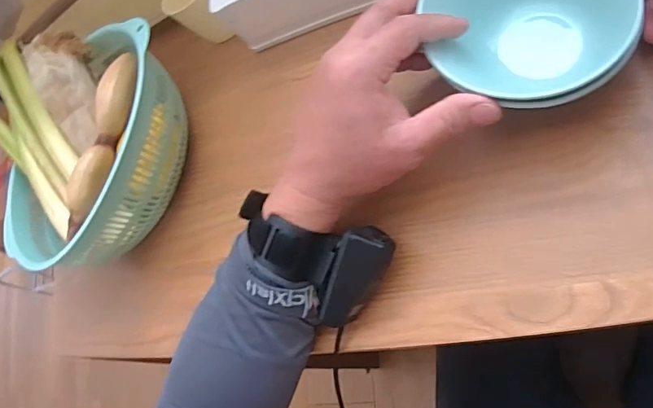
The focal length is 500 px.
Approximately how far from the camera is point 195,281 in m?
0.460

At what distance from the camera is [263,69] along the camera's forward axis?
0.493 m

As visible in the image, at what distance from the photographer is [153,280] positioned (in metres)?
0.493

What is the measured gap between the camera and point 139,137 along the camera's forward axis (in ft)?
1.310

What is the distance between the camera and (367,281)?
0.319 meters

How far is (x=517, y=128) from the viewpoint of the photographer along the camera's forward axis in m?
0.326

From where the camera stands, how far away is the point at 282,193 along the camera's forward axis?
0.320 m

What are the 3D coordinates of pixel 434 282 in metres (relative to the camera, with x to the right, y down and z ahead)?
(0.072, 0.052, 0.329)

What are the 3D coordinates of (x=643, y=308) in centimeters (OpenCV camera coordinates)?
(19.1, 6.0, 25.4)

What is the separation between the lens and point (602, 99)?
0.301 m

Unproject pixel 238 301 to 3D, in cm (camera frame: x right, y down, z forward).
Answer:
(-6.0, 6.5, 33.0)

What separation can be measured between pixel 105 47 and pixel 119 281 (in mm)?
259

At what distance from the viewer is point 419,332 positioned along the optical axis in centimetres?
32.4
